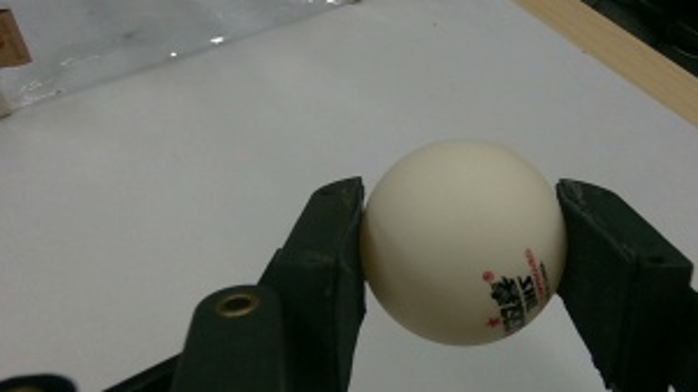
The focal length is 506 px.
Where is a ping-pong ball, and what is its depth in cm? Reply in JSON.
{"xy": [465, 242], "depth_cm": 8.0}
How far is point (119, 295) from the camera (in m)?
0.221
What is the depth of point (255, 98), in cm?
30.8
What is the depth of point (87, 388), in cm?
19.6
